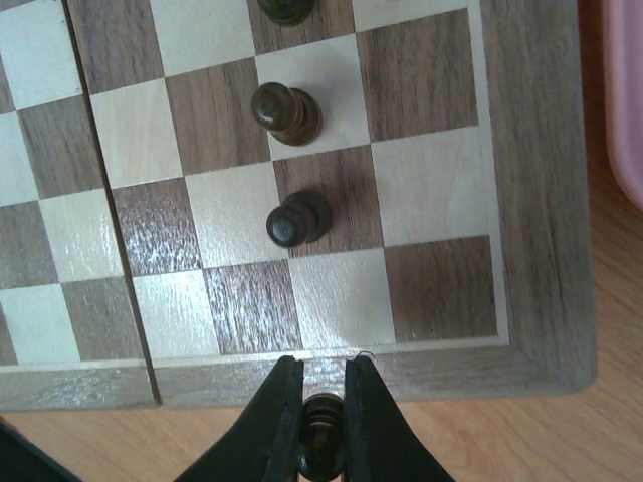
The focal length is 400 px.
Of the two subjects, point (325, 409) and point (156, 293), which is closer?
point (325, 409)

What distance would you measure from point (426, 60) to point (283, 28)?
0.04m

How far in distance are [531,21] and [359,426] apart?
0.11m

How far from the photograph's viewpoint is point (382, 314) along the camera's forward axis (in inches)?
4.82

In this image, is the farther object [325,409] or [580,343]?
[580,343]

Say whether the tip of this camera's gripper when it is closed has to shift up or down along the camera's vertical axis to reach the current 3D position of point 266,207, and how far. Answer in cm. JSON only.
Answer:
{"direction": "up", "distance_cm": 4.4}

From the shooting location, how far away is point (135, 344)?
141mm

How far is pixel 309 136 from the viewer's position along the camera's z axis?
11.0 cm

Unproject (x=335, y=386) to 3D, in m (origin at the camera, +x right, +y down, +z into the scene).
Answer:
(0.004, 0.048, 0.129)

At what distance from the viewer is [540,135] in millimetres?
105

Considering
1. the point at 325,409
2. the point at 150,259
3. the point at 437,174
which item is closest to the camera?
the point at 325,409

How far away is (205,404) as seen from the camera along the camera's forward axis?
14.0 cm

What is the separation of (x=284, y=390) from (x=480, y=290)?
0.07 metres

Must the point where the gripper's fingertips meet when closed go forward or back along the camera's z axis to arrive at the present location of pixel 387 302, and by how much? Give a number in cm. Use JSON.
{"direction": "forward", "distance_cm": 2.6}

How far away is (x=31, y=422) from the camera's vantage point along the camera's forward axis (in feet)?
0.63

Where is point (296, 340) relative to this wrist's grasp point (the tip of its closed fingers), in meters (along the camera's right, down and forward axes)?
(-0.009, -0.001, 0.034)

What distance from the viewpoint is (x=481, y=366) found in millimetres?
119

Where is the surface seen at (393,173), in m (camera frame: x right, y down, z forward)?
(0.021, -0.019, 0.114)

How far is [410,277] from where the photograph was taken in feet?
0.39

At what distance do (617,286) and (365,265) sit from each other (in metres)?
0.09

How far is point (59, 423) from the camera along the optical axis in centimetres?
18.9

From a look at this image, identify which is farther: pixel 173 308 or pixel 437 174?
pixel 173 308

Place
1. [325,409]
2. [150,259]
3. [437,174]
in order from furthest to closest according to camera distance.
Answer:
1. [150,259]
2. [437,174]
3. [325,409]

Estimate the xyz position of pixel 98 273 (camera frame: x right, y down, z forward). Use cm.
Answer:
(-7.9, 1.2, 13.9)

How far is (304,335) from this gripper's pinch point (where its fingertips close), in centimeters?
3.4

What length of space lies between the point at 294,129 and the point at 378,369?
78 mm

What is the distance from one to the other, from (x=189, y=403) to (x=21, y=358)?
0.07 meters
